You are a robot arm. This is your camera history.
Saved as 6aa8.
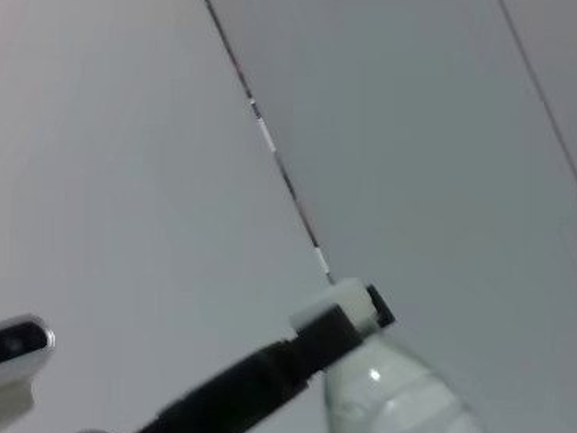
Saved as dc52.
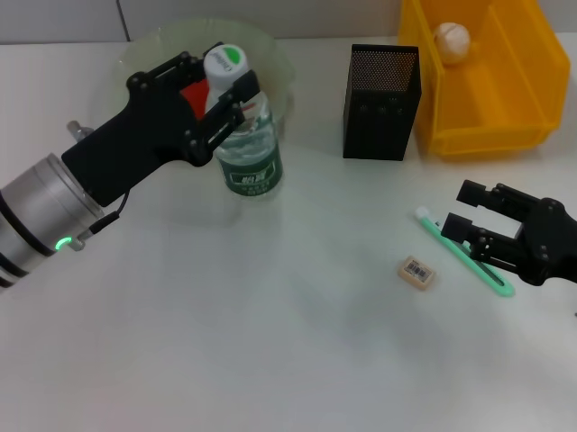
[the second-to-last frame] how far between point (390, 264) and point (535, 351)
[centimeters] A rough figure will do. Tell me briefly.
Looks like 19 centimeters.
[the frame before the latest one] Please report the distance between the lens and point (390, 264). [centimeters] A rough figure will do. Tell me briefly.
90 centimeters, roughly.
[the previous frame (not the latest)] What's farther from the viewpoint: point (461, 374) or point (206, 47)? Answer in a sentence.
It would be point (206, 47).
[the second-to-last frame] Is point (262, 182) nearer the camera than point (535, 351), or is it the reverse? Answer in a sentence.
Point (535, 351) is nearer.
